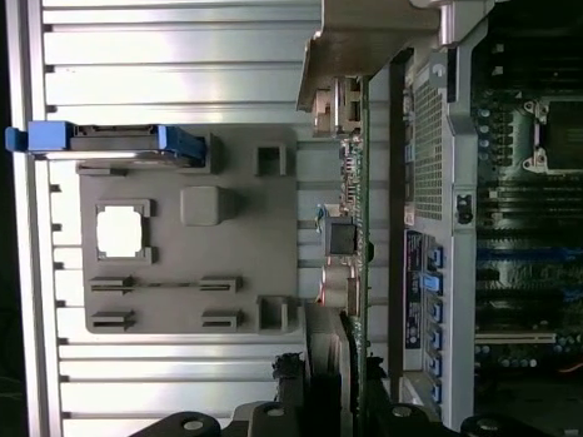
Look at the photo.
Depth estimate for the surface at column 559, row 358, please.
47.8 cm
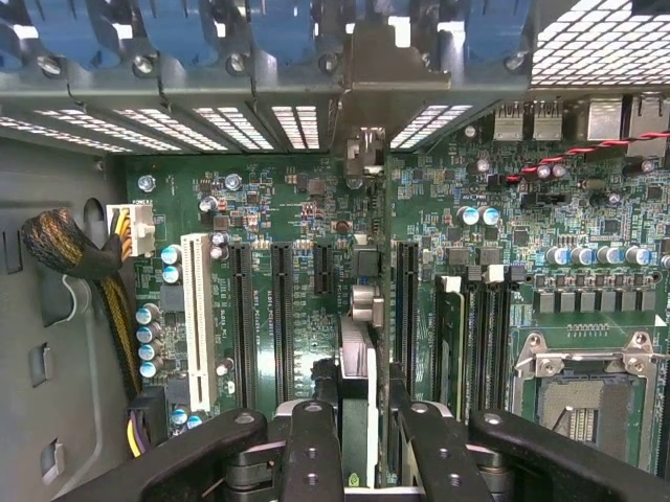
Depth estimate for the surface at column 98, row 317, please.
18.6 cm
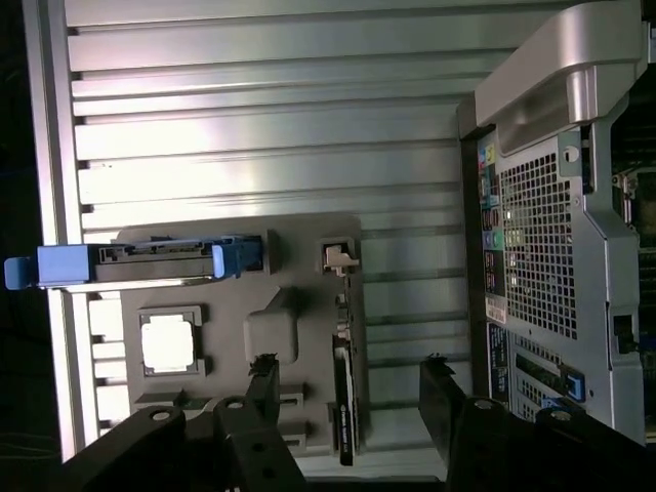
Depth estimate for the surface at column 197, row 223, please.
36.5 cm
